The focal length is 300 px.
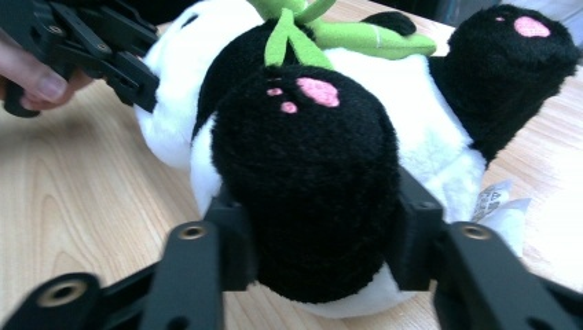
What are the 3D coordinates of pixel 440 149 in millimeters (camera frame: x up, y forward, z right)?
(6, 113, 57)

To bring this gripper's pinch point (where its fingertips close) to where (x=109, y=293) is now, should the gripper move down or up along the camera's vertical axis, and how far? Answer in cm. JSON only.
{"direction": "down", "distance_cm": 1.9}

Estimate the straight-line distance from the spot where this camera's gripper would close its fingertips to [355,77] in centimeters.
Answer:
4.4

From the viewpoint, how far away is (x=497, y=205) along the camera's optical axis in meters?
0.17

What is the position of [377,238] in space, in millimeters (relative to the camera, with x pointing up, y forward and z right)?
(-19, 76, 22)

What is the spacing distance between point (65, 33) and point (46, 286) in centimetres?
17.3

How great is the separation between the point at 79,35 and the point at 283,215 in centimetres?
17.3

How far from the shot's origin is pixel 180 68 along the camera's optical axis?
0.16 metres

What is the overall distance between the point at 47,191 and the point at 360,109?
25.2cm

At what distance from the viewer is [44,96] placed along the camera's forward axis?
20.0 centimetres

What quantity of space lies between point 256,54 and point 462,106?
3.14 inches

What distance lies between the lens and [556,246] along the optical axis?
172 millimetres

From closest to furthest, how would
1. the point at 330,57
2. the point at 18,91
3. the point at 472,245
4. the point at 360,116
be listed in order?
the point at 472,245
the point at 360,116
the point at 330,57
the point at 18,91

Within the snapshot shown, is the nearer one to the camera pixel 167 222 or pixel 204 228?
pixel 204 228

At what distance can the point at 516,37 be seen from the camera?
99mm

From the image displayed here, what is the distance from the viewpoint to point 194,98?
0.15 meters

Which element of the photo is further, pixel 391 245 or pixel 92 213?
pixel 92 213

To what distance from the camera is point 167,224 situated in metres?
0.20

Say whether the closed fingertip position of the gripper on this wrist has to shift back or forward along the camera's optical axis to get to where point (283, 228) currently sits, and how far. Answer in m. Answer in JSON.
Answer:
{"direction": "back", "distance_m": 0.028}

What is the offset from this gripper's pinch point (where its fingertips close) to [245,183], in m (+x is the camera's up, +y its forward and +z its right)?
(0.001, -0.032, -0.021)

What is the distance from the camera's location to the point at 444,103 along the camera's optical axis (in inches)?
4.56

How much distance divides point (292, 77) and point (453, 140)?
0.07m

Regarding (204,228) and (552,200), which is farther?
(552,200)

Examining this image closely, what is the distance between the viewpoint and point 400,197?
0.07 m

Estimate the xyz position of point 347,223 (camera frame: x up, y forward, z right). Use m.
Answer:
(-0.016, 0.082, 0.016)

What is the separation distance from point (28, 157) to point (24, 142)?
0.089 feet

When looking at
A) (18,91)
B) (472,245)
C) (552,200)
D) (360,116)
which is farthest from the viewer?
(18,91)
